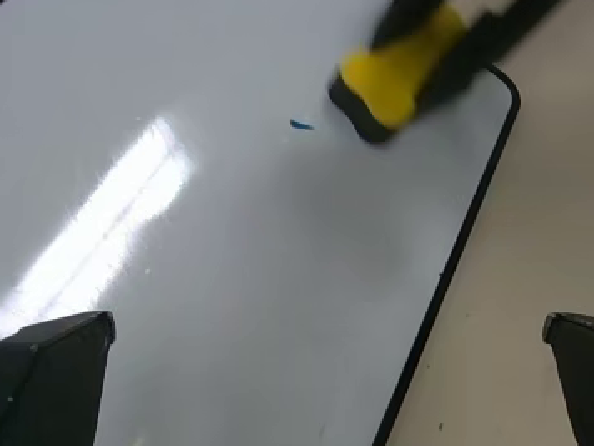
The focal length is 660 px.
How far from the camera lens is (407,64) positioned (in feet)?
0.89

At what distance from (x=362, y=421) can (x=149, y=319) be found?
82 mm

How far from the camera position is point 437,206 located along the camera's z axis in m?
0.28

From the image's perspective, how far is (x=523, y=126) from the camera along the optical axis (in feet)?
1.07

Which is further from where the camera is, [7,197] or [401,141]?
[401,141]

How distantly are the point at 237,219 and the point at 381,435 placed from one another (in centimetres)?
9.3

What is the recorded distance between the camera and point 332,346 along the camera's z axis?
23.5cm

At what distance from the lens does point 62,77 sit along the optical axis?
0.23 meters

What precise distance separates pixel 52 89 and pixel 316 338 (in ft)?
0.42

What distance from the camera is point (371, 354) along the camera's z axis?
0.784 feet

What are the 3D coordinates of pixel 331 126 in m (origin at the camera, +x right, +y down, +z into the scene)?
(0.014, -0.040, 0.279)

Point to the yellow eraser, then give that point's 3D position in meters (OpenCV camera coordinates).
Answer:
(406,74), at (0.044, -0.059, 0.271)

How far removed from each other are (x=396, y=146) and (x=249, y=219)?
81 mm

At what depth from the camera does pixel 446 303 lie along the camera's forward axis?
0.27 meters

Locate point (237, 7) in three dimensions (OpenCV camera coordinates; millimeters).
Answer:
(-25, -90, 284)

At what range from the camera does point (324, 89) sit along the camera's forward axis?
0.28 meters

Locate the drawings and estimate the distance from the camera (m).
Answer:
[304,126], 0.274 m
